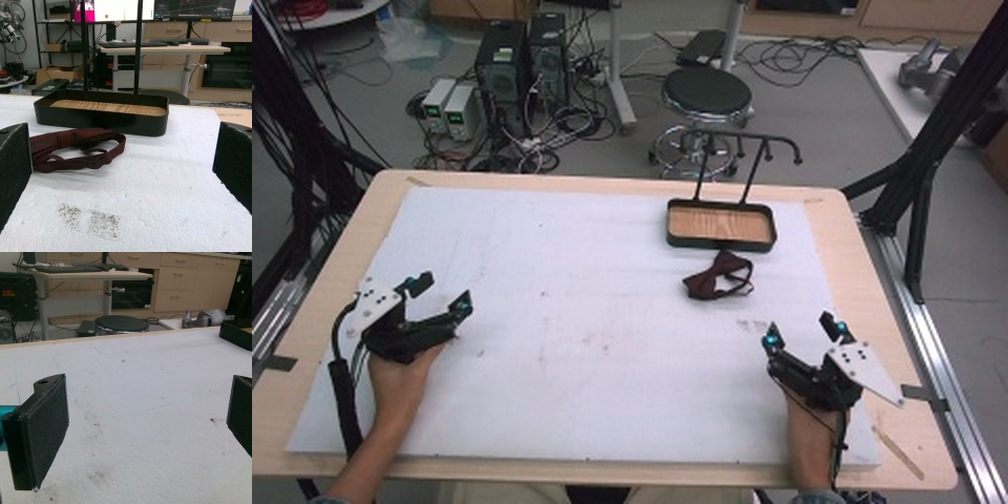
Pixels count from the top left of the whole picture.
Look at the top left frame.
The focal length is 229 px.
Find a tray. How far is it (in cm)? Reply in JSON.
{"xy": [102, 120], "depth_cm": 31.5}
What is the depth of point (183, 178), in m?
0.226
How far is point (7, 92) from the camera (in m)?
2.891
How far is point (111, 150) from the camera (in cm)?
24.0
